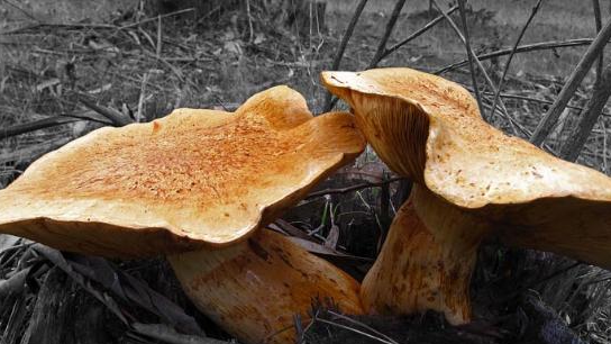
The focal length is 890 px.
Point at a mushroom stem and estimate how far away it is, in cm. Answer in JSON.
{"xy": [263, 288], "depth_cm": 46.2}
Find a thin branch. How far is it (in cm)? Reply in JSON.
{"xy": [528, 48], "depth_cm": 57.5}
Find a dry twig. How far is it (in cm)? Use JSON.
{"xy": [610, 80], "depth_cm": 47.7}
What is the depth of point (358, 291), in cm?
48.5
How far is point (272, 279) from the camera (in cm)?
46.4
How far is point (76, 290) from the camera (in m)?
0.502
